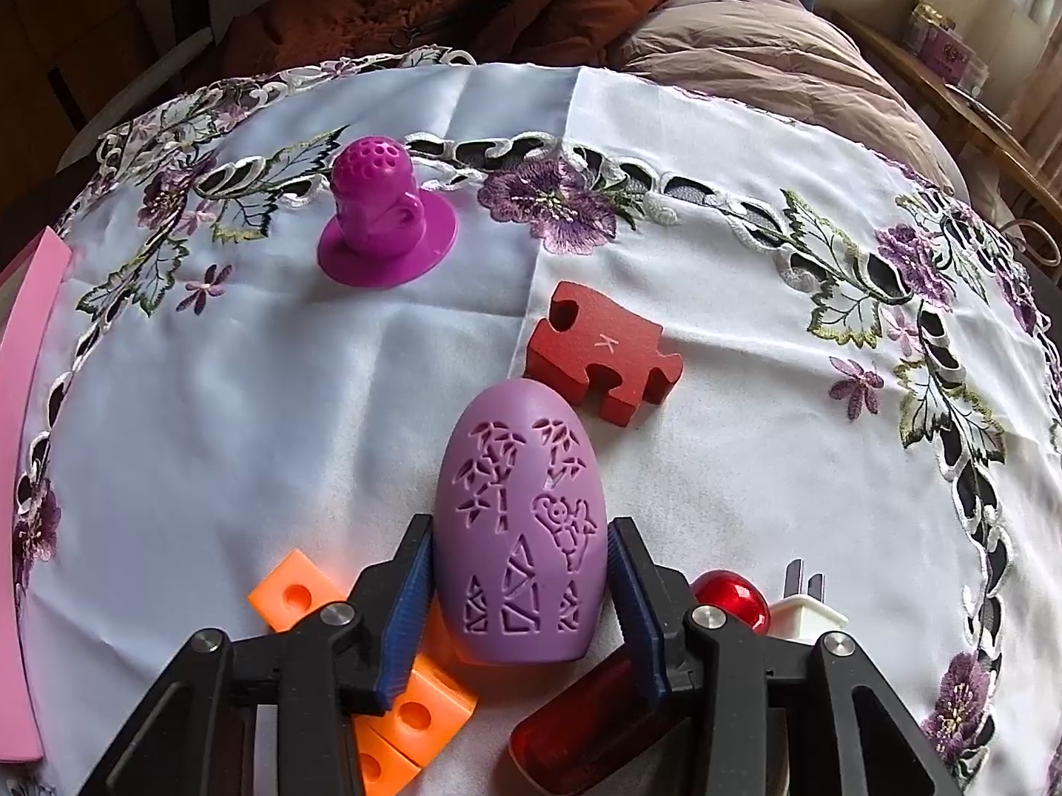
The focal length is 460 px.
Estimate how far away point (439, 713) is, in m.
0.083
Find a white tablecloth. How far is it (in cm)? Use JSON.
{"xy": [301, 410], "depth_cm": 13.4}
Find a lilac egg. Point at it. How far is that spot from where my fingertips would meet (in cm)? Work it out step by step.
Where the fingertips would meet: pixel (525, 535), depth ≈ 12.9 cm
Lilac egg: pixel (520, 521), depth ≈ 9.8 cm
Forward = object depth − fingertip depth = 9.8 − 12.9 = -3.1 cm
Right of the fingertips ≈ -0.1 cm
Down from the fingertips ≈ -1.2 cm
Straight-line distance = √(forward² + right² + down²) = √((-3.1)² + (-0.1)² + (-1.2)²) = 3.3 cm
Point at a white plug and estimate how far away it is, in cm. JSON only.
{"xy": [805, 615], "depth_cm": 9.2}
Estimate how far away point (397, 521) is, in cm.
12.2
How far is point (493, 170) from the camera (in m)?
0.181
